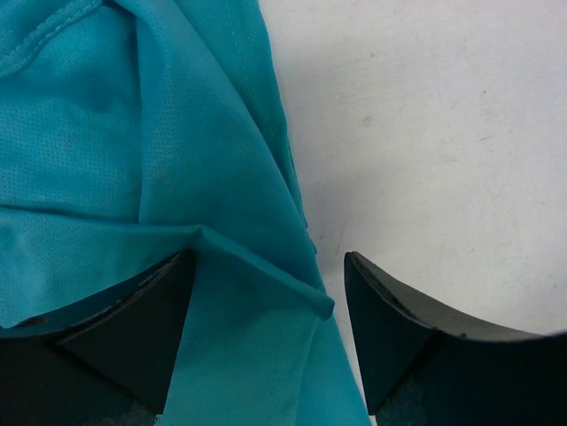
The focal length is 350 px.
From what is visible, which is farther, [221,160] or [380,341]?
[221,160]

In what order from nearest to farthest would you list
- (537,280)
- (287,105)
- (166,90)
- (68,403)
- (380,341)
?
1. (68,403)
2. (380,341)
3. (166,90)
4. (287,105)
5. (537,280)

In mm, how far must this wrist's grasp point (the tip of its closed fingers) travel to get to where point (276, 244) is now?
6

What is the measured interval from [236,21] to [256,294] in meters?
0.117

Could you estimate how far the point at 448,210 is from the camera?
0.189 meters

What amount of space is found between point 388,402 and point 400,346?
20 millimetres

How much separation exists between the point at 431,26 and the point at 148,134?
0.142m

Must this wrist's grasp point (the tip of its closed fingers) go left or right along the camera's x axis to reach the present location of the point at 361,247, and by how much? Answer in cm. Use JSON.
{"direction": "right", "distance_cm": 4.7}

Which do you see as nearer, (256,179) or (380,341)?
(380,341)

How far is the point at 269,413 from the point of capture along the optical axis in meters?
0.176

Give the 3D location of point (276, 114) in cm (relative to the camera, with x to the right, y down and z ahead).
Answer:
(-0.2, -4.6, 15.7)

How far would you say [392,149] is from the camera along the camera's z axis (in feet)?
0.574

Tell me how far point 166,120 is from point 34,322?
0.256ft

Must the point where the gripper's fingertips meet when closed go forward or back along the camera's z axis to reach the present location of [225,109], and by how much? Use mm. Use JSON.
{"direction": "back", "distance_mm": 20}

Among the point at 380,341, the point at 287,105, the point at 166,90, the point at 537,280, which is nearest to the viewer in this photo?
the point at 380,341

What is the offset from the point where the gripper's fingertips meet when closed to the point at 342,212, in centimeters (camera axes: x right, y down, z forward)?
(3.6, -1.9, 2.6)

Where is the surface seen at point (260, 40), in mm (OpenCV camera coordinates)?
(-9, -75, 148)

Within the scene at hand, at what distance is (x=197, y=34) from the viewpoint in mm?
132

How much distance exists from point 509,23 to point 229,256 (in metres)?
0.182

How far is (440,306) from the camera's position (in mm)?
87

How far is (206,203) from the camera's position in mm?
141

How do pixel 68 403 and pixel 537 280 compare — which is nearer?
pixel 68 403

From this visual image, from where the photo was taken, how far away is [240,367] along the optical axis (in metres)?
0.166

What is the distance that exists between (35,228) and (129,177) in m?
0.039

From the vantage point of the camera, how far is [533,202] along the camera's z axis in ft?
0.656

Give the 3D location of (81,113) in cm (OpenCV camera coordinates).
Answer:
(-7.6, -3.9, 13.1)

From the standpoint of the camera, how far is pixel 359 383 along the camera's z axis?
19.8 centimetres
